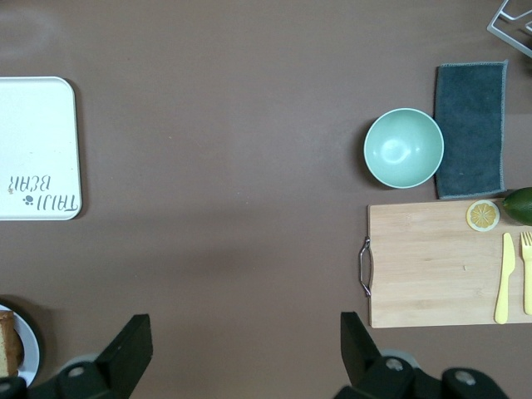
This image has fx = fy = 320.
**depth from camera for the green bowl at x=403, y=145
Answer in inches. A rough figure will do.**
Estimated at 23 in.

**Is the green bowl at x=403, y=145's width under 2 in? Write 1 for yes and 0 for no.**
0

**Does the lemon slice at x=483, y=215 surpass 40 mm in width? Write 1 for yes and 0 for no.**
1

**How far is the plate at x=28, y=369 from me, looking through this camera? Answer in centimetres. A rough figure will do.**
Around 62 cm.

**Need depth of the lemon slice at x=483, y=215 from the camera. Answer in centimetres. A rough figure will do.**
Estimated at 58 cm.

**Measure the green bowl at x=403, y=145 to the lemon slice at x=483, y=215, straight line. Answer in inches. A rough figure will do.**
About 8 in, straight-line.

